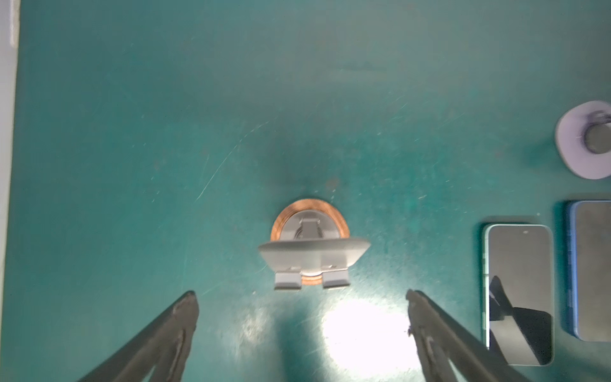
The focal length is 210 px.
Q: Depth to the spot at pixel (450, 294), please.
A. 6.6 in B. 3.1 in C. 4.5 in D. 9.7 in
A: D
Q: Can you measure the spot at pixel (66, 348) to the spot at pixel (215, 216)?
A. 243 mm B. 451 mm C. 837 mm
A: A
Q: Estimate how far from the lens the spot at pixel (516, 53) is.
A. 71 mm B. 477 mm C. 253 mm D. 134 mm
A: C
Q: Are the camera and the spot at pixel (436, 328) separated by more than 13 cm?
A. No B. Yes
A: A
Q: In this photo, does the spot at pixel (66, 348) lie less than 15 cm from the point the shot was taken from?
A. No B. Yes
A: A
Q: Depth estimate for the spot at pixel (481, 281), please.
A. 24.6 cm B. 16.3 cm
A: A
